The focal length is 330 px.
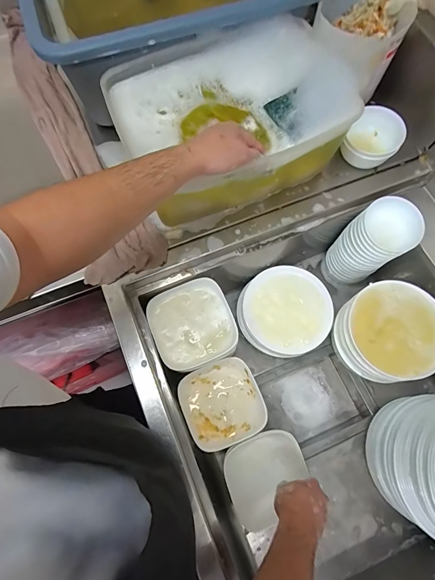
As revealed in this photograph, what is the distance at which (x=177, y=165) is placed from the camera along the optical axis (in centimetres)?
41.9

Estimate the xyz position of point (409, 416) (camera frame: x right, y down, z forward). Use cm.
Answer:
(34.8, 22.8, 61.9)

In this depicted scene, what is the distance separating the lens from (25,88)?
0.708m

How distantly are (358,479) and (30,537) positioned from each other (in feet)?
2.308

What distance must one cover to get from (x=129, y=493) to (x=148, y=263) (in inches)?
15.32

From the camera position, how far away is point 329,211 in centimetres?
63.4

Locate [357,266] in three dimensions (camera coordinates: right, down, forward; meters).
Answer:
(0.298, -0.051, 0.717)

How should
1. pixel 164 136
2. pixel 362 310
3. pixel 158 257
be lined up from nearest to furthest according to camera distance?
pixel 164 136 < pixel 158 257 < pixel 362 310

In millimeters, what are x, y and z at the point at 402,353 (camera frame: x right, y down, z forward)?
(336, 115, 617)

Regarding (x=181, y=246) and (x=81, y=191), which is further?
(x=181, y=246)

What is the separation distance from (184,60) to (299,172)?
276mm

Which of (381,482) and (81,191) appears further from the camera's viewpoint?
(381,482)

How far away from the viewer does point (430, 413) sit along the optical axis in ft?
1.883

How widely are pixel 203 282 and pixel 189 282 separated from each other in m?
0.028

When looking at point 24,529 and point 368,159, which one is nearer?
point 24,529

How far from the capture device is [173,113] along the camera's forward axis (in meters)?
0.532

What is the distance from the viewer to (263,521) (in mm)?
611

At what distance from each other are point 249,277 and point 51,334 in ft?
1.674

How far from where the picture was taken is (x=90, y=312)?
0.869m

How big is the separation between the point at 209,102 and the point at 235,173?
0.158 metres

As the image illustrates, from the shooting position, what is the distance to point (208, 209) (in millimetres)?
590

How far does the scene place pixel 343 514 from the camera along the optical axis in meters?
0.686

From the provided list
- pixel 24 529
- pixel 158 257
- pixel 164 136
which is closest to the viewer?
pixel 24 529
